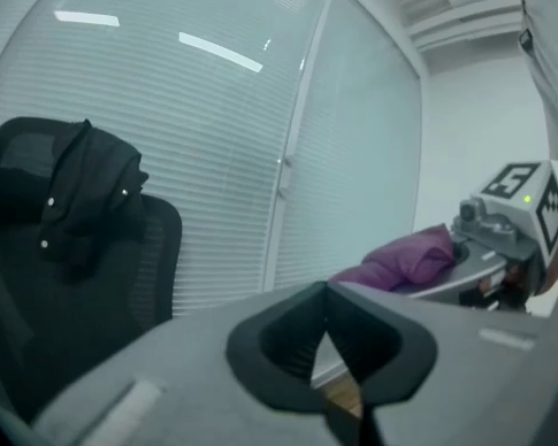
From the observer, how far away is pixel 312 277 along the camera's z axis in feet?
2.240

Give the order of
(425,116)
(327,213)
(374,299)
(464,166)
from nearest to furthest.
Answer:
1. (374,299)
2. (327,213)
3. (464,166)
4. (425,116)

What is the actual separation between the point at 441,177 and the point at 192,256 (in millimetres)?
1522

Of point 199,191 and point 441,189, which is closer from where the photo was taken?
point 199,191

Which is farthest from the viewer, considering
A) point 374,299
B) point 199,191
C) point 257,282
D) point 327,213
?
point 327,213

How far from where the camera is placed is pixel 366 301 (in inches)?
3.08

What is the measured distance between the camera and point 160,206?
39.0cm

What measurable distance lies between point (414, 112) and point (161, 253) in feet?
5.311

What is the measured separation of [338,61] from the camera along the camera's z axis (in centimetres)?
54.4

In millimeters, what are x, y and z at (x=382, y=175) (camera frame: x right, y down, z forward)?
(542, -246, 782)

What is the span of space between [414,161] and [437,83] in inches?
39.60

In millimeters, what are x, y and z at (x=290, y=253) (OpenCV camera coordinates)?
(39, 109, 621)

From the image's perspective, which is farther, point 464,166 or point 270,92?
point 464,166

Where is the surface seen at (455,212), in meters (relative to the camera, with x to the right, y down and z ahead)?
(1.192, -0.033, 0.818)

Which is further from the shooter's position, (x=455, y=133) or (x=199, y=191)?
(x=455, y=133)

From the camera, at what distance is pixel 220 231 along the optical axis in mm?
510

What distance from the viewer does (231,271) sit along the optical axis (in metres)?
0.545

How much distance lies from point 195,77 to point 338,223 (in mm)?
720

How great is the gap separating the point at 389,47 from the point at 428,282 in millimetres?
1491

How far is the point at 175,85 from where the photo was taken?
1.200ft

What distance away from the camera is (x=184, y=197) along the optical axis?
0.452m

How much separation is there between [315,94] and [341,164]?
0.986 feet

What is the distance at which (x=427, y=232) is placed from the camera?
142 millimetres
